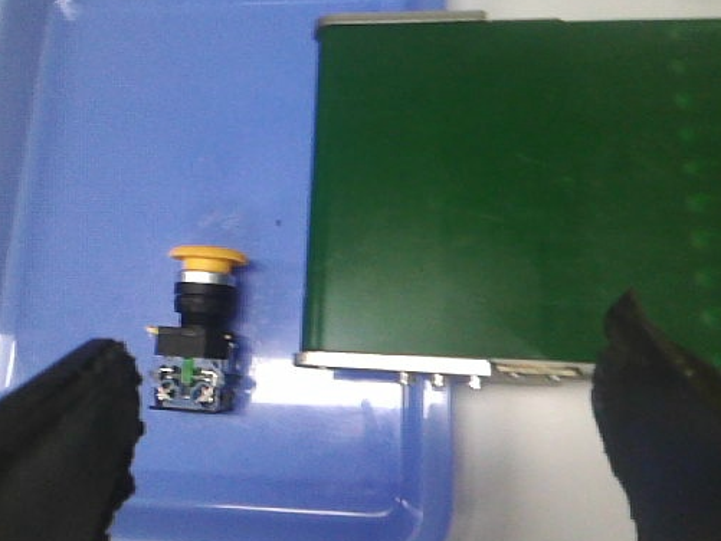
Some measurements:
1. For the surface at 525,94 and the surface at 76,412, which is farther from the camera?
surface at 525,94
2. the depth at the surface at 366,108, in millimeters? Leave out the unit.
310
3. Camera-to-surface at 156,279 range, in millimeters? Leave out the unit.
372
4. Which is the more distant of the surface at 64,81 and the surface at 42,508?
surface at 64,81
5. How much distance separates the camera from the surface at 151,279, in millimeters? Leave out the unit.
372
